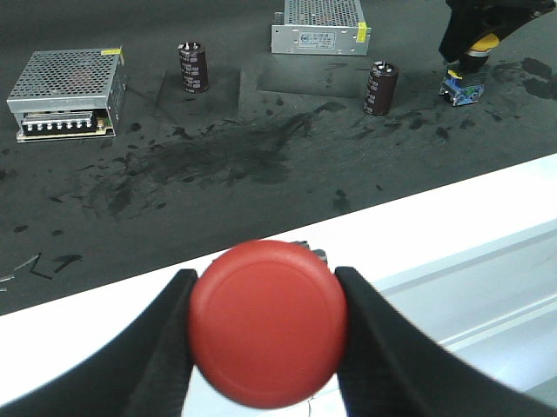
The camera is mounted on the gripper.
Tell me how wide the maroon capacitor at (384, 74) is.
around 2.9 cm
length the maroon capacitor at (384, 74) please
around 5.4 cm
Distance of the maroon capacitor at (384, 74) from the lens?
around 45.0 cm
